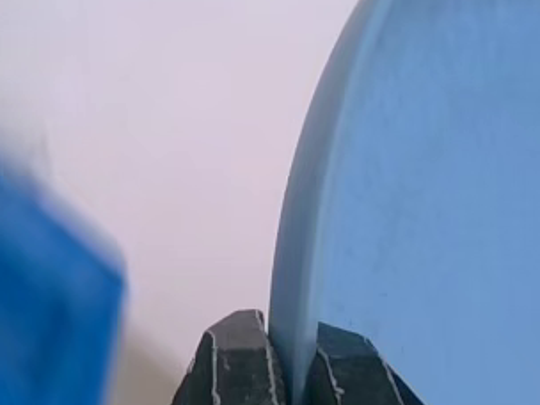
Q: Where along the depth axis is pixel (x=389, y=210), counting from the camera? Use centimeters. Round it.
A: Depth: 13 centimeters.
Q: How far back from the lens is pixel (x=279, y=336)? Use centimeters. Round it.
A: Somewhere near 8 centimeters.
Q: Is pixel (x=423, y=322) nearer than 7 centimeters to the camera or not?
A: no
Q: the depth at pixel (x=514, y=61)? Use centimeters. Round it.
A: 15 centimeters, roughly.
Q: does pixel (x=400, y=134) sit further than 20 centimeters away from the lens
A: no
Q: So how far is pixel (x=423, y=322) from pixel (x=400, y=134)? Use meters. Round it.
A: The distance is about 0.03 meters.
